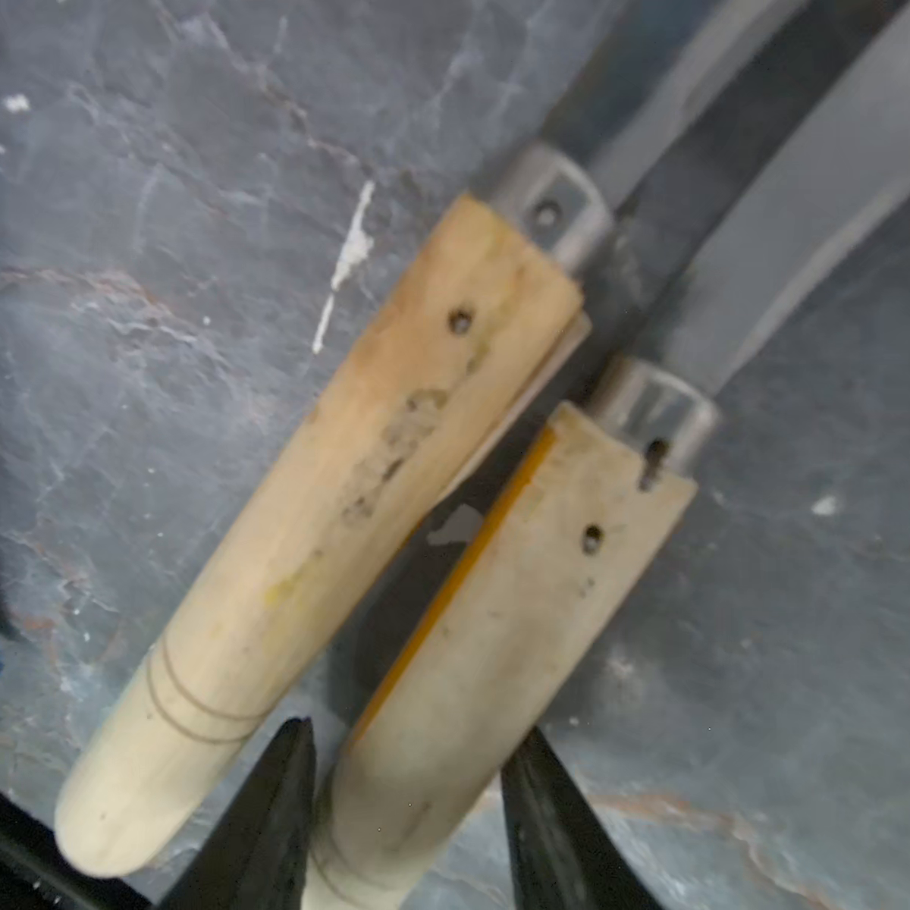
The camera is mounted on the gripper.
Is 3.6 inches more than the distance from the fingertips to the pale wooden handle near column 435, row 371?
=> yep
